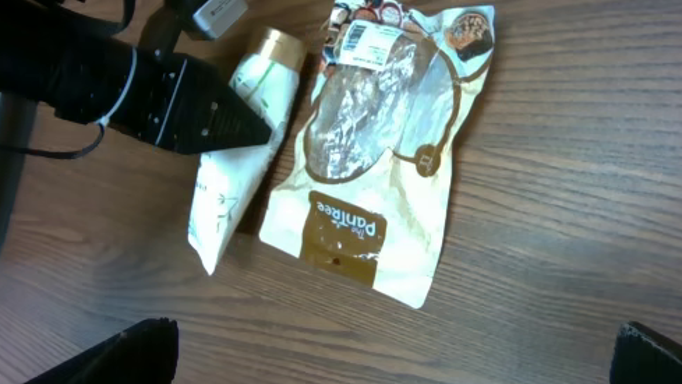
Question: The pasta packet seen at (356, 215): still ahead of the fingertips after they advance 50 centimetres in the direction they face?
A) Yes B) No
Answer: B)

Question: Which way should I jog the tool to line it up with the pasta packet seen at (356, 215), left or right?
A) right B) left
Answer: B)

